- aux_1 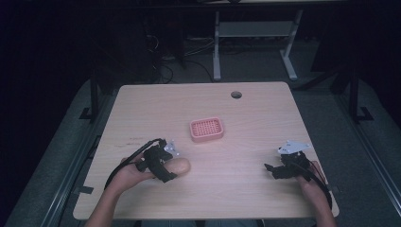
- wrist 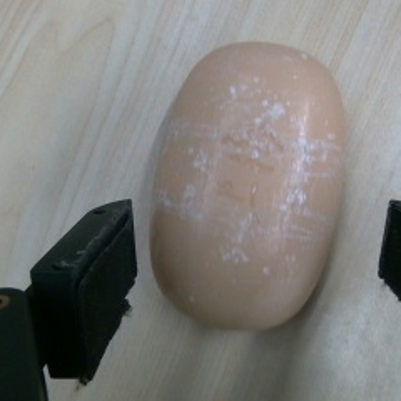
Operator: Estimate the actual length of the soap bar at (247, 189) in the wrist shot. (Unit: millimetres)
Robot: 87 millimetres.
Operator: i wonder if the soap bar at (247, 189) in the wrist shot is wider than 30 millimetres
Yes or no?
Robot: Yes.
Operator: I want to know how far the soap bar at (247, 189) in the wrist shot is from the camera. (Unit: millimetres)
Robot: 104 millimetres.
